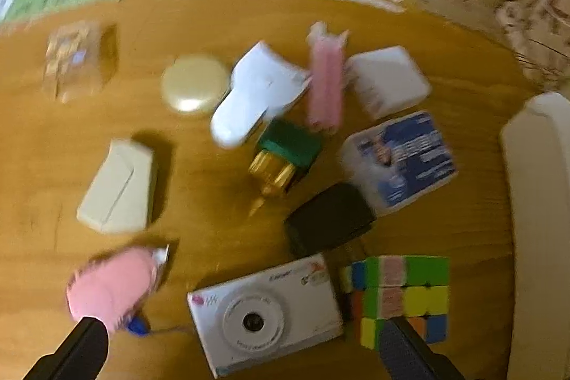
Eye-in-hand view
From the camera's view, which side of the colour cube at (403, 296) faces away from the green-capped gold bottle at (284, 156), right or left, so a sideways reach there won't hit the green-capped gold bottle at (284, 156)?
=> right
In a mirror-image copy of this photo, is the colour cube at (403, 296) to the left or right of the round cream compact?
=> left
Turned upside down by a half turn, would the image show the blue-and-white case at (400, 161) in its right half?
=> no
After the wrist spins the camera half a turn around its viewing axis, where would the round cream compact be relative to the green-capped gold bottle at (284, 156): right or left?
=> right
